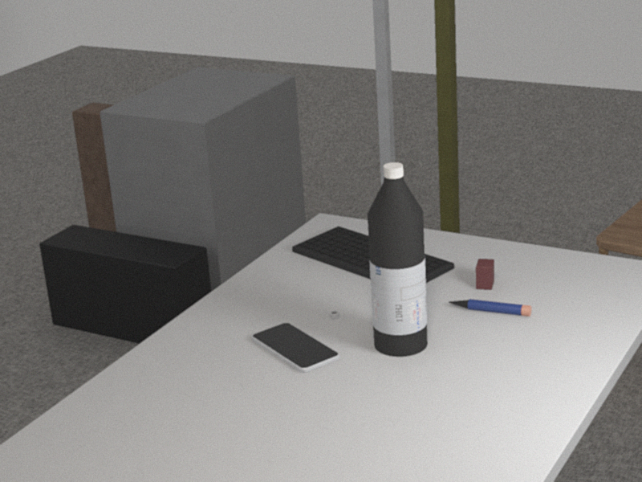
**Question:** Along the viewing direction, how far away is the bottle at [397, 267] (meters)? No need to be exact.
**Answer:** 1.9

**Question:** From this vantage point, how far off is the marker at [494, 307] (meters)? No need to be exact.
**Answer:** 2.1

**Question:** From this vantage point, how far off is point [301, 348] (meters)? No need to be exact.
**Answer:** 2.0

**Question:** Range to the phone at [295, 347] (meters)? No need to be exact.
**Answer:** 2.0

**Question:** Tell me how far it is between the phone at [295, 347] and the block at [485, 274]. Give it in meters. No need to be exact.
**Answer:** 0.4

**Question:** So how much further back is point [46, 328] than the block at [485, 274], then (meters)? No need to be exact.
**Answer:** 2.1

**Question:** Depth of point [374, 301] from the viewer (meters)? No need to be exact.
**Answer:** 2.0

